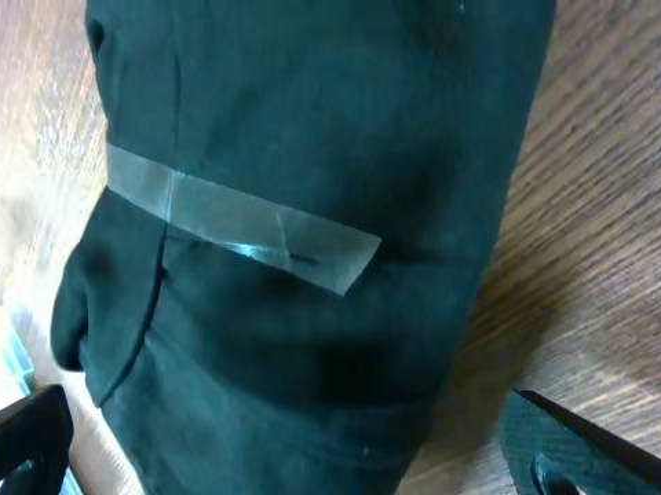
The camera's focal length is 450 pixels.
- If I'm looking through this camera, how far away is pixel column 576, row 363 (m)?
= 0.113
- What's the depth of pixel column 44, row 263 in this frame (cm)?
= 28.4
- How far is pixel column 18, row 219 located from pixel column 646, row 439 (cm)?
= 35.3
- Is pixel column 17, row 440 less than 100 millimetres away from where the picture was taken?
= yes
